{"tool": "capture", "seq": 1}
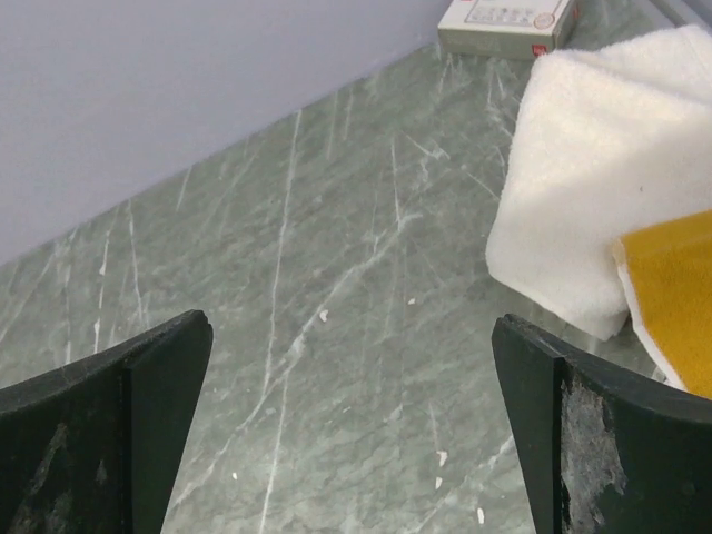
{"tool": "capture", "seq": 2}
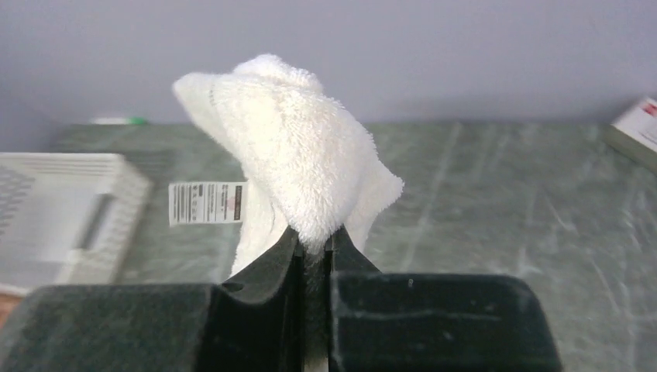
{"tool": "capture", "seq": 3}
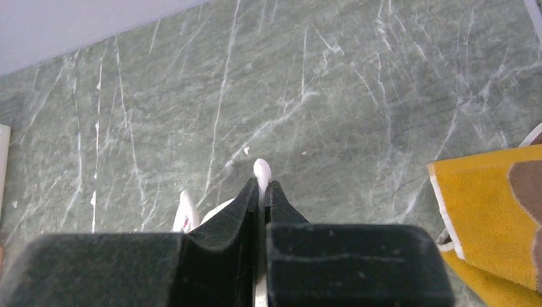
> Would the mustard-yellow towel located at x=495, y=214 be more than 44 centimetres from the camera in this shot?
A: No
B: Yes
A: No
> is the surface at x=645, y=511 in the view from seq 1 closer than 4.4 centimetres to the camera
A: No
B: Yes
A: No
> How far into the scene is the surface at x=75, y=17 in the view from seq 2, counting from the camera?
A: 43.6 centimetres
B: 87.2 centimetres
A: 43.6 centimetres
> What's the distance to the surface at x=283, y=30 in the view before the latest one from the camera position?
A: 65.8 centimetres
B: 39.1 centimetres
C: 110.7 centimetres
B: 39.1 centimetres
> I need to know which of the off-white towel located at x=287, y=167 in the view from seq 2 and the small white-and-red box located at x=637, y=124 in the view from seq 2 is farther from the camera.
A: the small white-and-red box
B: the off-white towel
A: the small white-and-red box
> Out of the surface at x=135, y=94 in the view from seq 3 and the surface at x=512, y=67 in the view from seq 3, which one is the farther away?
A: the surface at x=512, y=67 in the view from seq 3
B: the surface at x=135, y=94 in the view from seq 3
B: the surface at x=135, y=94 in the view from seq 3
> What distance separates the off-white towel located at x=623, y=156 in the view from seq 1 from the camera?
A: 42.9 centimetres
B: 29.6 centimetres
B: 29.6 centimetres
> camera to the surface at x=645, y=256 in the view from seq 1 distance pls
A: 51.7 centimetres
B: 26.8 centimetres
B: 26.8 centimetres
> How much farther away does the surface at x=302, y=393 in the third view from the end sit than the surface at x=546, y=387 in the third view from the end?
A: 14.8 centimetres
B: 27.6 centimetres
B: 27.6 centimetres
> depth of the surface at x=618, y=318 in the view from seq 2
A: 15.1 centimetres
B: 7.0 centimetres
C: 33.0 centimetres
C: 33.0 centimetres
